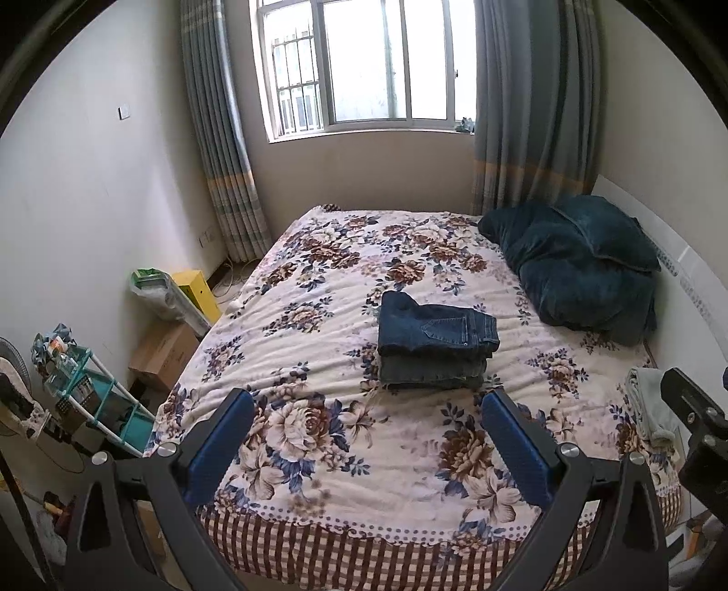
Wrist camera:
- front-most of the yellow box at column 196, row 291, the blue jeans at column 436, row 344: the blue jeans
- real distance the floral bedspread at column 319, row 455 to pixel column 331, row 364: 280 millimeters
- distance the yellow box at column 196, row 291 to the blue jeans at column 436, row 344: 1436 millimeters
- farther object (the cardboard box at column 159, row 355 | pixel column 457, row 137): pixel column 457, row 137
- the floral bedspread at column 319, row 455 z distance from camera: 607 millimeters
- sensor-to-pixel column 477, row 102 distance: 1166 millimeters
